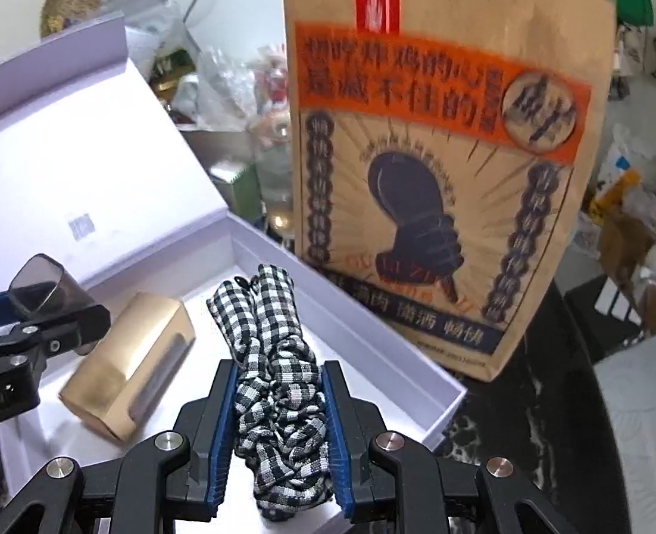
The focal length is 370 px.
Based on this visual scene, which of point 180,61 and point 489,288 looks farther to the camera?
point 180,61

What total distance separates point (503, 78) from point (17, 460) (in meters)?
0.311

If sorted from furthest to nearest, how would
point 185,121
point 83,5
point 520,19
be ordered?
point 83,5, point 185,121, point 520,19

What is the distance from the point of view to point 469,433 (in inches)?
7.88

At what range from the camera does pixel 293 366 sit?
11.0 cm

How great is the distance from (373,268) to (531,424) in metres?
0.150

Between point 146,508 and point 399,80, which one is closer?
point 146,508

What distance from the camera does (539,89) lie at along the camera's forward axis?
118 mm

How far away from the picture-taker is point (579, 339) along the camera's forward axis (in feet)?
0.811

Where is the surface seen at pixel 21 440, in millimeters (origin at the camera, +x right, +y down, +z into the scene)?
(-187, 110, 150)

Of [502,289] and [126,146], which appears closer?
[502,289]

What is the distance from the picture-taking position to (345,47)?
14.7 cm

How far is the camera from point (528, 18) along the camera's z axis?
10.1cm

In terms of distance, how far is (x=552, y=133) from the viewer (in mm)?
127

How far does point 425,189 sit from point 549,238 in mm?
67

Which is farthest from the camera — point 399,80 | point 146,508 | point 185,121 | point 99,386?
point 185,121

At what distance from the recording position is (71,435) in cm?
18.8

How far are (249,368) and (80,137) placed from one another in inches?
10.92

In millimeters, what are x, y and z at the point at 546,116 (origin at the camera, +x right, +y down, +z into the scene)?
(92, -61, 123)

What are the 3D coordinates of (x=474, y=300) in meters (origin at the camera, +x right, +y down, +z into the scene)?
(0.083, 0.018, 0.195)

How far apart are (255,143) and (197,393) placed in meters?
0.220

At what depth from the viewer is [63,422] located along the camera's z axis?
195 millimetres

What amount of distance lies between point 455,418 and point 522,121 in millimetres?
173
